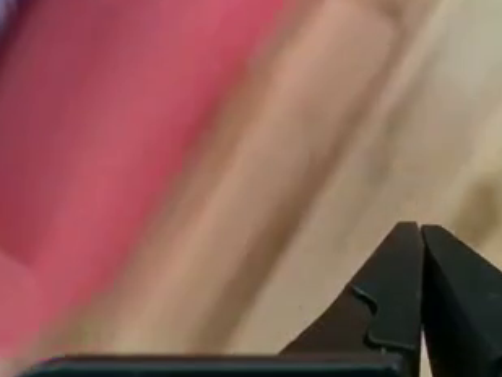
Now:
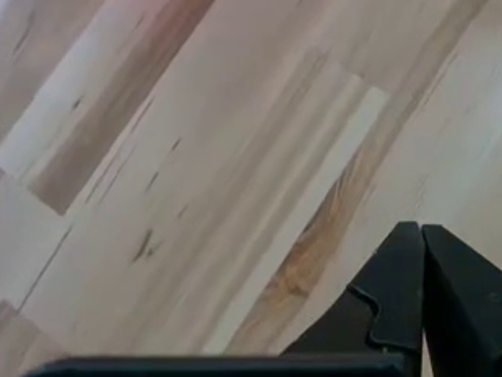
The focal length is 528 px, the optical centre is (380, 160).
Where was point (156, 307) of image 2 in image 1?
out of view
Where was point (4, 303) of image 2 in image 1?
out of view
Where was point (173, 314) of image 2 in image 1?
out of view
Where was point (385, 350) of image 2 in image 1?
on the gripper
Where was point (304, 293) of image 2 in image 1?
out of view
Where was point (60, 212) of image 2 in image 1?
out of view
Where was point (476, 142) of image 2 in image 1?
out of view
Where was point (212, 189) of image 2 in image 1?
out of view
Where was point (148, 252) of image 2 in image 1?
out of view
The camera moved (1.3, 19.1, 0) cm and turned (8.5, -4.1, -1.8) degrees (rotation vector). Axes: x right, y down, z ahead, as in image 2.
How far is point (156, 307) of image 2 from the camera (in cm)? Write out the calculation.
Same point in image 1: out of view, so can't triangulate
Depth ≈ 20.4 cm
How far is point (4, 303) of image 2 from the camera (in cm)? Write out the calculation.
Same point in image 1: out of view, so can't triangulate
Depth ≈ 21.1 cm
